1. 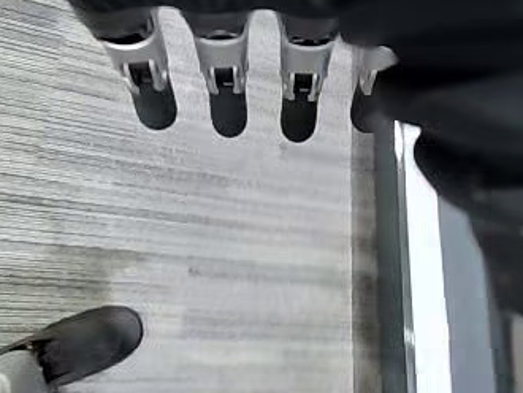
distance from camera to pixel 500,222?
67 mm
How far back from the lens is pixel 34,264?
578 mm
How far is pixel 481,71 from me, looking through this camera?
59 mm
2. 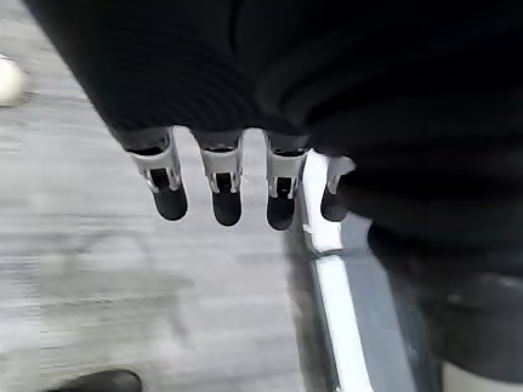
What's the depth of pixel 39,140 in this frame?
650 mm
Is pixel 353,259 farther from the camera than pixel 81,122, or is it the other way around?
Pixel 81,122
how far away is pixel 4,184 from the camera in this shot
605 mm
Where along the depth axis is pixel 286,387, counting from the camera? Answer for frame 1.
643 mm
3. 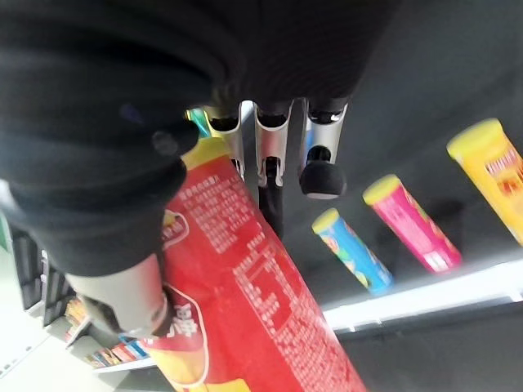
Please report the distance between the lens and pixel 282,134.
134 mm
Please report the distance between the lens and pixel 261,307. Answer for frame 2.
618 mm
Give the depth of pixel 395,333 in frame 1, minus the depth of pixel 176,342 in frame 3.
518 mm
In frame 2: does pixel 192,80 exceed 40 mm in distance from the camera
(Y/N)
Y
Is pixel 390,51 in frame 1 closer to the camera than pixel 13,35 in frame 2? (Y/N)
Y
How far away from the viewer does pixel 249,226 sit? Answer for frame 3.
97 mm
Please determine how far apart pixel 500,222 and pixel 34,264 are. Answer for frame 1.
589 mm
